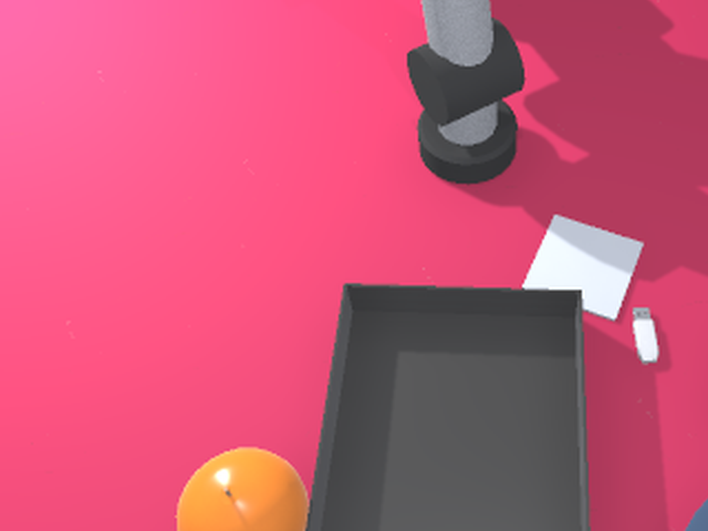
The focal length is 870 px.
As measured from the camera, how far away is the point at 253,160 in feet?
2.629

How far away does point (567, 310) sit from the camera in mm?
662

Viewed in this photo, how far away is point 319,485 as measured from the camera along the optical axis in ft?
1.971

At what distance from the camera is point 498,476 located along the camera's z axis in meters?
0.611

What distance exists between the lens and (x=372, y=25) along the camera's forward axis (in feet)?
2.892

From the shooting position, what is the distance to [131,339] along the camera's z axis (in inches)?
28.17

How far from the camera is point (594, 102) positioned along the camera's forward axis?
0.789 metres

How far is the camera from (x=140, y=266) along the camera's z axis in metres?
0.753
